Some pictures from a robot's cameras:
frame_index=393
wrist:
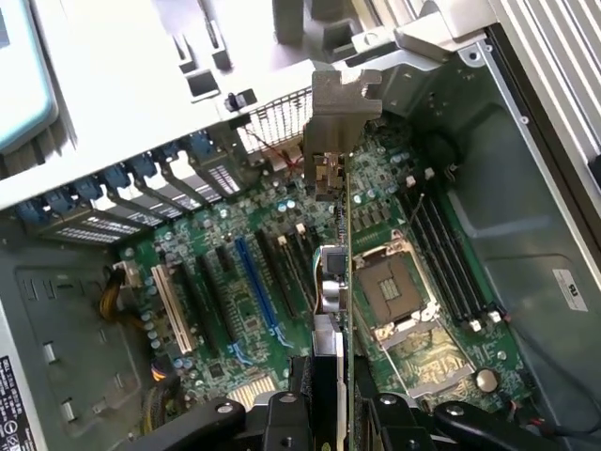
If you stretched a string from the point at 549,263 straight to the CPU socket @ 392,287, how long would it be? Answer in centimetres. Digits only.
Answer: 13.6
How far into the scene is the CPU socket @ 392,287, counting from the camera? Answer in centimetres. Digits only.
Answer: 35.8
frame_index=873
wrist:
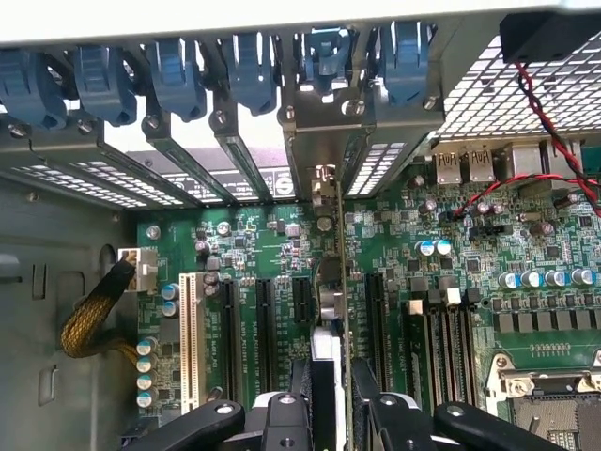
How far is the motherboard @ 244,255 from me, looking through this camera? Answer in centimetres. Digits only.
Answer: 21.6
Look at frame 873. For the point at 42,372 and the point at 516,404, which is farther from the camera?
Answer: point at 516,404
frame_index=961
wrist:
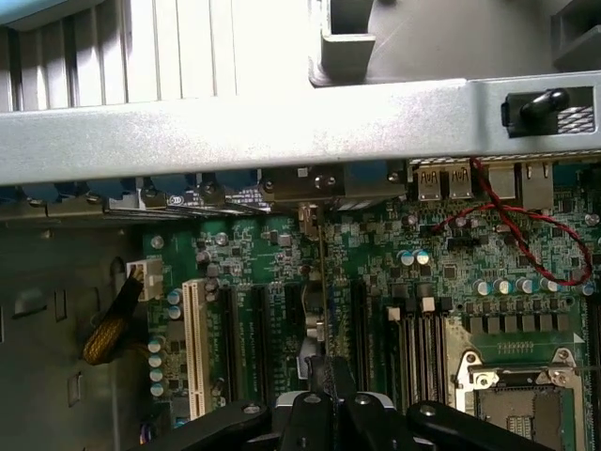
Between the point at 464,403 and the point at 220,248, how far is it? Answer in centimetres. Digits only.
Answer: 18.2
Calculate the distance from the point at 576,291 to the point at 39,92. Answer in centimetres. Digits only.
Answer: 38.0
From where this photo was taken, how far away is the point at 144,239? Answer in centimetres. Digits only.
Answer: 23.9
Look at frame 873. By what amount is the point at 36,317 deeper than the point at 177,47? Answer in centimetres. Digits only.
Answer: 5.3
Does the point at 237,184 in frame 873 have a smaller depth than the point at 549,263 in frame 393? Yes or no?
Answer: yes
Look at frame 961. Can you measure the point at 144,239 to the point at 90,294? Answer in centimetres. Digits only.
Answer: 5.3
